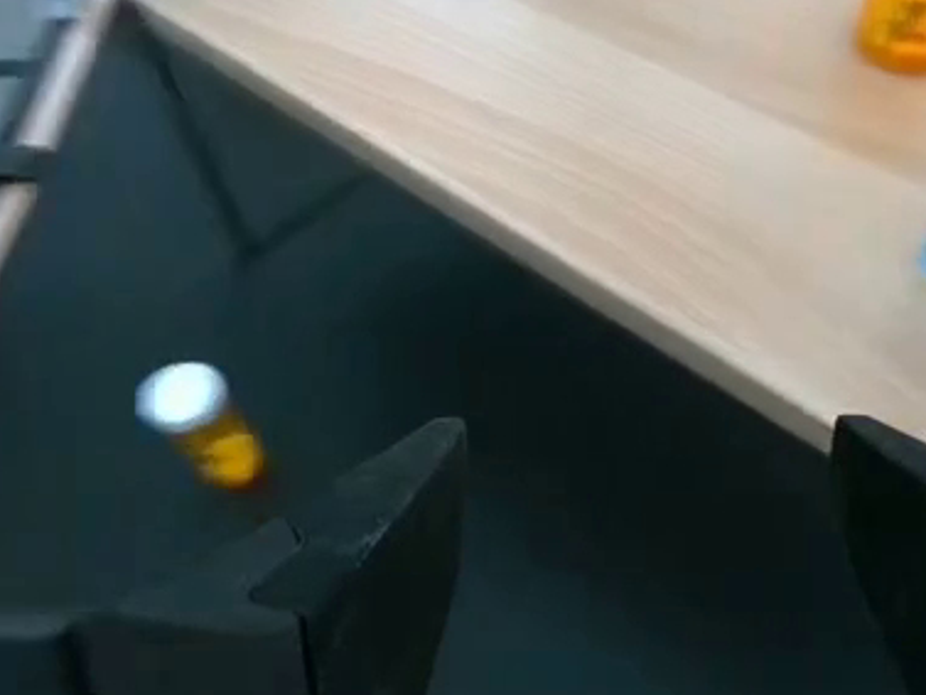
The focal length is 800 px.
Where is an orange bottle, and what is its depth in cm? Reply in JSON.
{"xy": [205, 428], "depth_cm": 29.8}
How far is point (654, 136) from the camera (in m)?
0.252
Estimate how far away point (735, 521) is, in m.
0.327
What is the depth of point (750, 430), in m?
0.353
